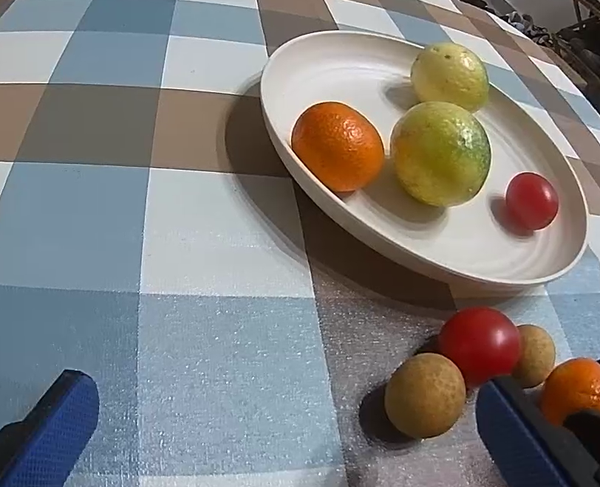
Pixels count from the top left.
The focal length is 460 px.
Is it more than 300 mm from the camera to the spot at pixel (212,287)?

no

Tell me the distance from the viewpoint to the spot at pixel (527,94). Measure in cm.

roughly 37.6 cm

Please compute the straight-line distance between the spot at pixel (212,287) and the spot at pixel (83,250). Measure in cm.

roughly 5.2 cm

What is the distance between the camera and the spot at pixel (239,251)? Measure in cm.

roughly 17.8 cm

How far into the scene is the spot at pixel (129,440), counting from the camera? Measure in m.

roughly 0.123 m

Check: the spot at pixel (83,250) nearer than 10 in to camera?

yes

